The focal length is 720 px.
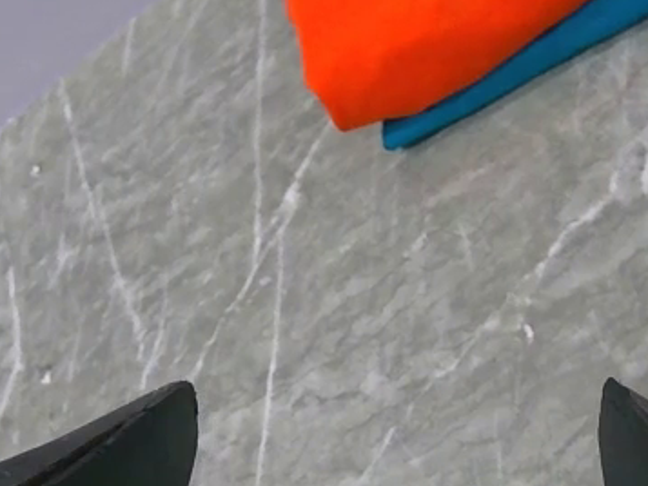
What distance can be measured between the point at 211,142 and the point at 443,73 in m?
0.210

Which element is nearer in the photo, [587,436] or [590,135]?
[587,436]

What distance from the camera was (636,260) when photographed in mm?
309

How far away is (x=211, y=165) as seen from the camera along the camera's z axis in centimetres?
51.3

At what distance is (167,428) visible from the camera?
134 mm

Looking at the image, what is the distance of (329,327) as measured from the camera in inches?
15.69

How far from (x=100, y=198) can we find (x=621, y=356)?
0.419m

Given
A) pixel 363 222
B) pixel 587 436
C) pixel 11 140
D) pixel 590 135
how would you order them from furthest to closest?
pixel 11 140 > pixel 363 222 > pixel 590 135 > pixel 587 436

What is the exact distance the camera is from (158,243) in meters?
0.515

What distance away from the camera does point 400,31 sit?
36.1 cm

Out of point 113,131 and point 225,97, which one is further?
point 113,131

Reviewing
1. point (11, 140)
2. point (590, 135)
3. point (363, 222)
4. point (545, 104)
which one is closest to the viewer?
point (590, 135)

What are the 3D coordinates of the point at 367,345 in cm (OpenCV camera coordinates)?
(2.4, 5.5, 37.9)

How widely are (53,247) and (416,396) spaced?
0.360 m

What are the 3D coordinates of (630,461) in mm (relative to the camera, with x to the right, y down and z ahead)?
(53, 38, 116)

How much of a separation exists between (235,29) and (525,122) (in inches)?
10.54

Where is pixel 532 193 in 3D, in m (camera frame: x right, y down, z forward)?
(0.105, -0.025, 0.354)

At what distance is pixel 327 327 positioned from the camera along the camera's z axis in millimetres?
399

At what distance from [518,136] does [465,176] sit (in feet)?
0.113

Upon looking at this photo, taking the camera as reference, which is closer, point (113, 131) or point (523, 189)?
point (523, 189)

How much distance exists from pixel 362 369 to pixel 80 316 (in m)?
0.254

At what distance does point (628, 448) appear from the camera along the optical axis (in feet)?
0.384

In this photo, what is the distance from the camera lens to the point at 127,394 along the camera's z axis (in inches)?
18.77
